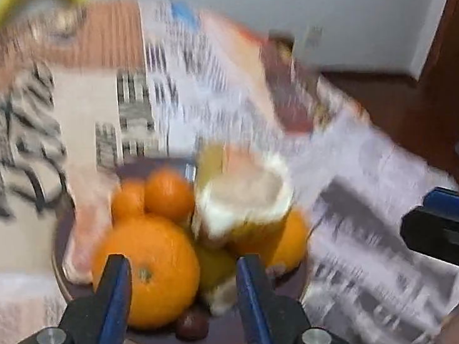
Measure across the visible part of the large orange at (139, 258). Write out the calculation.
Actual size ≈ 6.4 cm
Edges: (113, 228), (185, 310)
Apparent size = √((185 − 113)² + (310 − 228)²) = 109 px
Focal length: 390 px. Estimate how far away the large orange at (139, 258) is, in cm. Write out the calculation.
Distance = focal length × actual size / apparent size = 390 × 6.4 / 109 = 22.9 cm
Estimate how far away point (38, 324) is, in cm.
22.1
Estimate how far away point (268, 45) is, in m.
0.666
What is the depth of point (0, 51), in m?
0.552
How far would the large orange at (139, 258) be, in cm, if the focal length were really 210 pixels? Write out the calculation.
Distance = focal length × actual size / apparent size = 210 × 6.4 / 109 = 12.3 cm
